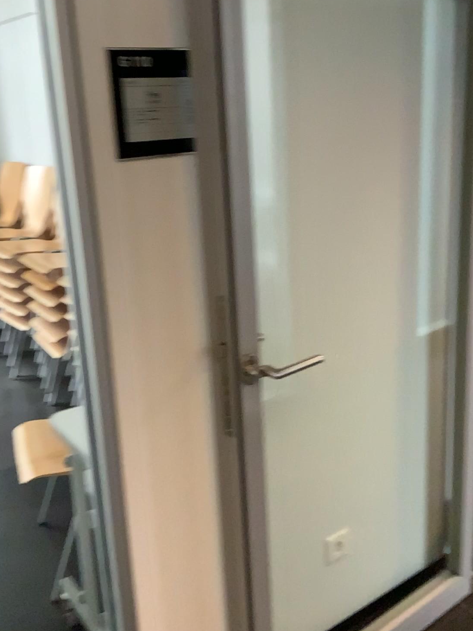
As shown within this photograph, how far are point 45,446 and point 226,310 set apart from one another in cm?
116

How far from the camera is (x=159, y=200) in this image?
1.43m

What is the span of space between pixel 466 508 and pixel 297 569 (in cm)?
60

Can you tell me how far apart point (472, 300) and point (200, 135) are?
3.71 ft

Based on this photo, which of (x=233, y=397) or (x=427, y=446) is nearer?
(x=233, y=397)

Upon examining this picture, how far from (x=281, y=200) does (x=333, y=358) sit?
0.50 meters

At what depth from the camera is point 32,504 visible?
297 cm

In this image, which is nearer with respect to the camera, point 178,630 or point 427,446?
point 178,630

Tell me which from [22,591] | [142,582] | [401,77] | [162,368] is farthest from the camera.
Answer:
[22,591]

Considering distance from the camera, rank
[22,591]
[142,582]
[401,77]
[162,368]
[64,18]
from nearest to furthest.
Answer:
[64,18]
[162,368]
[142,582]
[401,77]
[22,591]

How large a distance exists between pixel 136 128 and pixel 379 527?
1482 millimetres

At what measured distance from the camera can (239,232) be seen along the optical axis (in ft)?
4.89

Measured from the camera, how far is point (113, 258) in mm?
1458

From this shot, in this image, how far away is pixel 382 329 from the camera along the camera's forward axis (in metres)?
2.01

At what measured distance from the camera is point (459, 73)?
6.18 feet

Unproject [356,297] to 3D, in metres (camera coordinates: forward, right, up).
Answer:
(1.91, 0.33, 0.05)

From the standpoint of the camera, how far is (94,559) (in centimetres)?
227

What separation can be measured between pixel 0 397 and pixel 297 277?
268 cm

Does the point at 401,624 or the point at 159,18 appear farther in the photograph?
the point at 401,624

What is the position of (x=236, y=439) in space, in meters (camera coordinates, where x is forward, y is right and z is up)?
(1.57, 0.00, -0.28)

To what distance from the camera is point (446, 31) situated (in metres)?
1.80

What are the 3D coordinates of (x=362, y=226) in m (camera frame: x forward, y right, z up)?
(1.86, 0.34, 0.24)

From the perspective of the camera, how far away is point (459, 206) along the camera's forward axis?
2.01 meters
